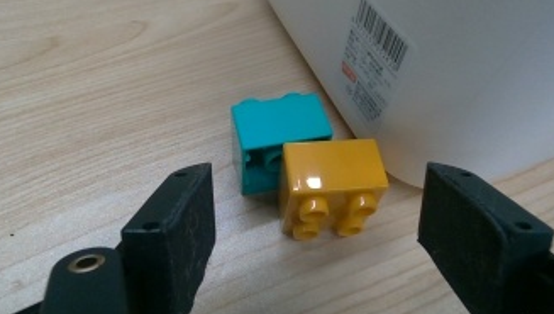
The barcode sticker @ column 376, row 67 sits 11.7 cm from the camera.
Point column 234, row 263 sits 12.8 cm from the camera.
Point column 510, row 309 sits 6.8 cm from the camera.
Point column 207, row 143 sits 15.5 cm from the camera.
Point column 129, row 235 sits 6.8 cm from the camera.
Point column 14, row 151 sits 14.5 cm from the camera.
